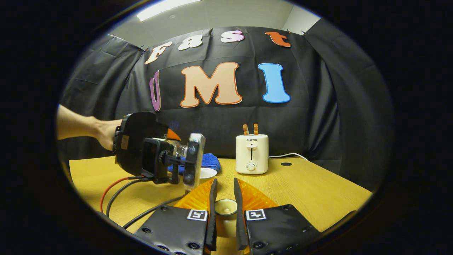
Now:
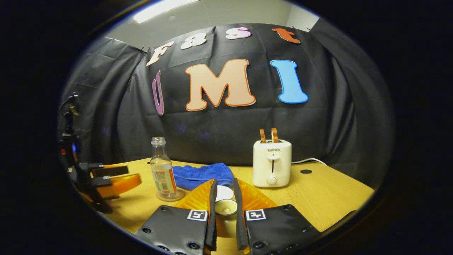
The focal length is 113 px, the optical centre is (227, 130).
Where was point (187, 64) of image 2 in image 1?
[183, 65]
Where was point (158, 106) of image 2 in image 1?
[155, 103]
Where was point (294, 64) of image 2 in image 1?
[280, 67]
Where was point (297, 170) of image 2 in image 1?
[277, 162]
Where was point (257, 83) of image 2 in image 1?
[244, 84]
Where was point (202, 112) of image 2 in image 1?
[195, 109]
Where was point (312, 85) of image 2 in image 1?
[296, 86]
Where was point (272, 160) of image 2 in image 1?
[251, 149]
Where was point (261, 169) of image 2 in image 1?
[242, 157]
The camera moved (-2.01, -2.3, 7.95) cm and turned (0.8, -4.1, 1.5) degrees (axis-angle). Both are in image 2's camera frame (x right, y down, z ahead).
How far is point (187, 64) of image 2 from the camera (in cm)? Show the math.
Match in image 1: (183, 65)
Lens distortion: too large to triangulate
Depth by eye: about 61.1 cm
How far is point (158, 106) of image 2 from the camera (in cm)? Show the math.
Match in image 1: (155, 103)
Lens distortion: too large to triangulate
Depth by eye: about 65.9 cm
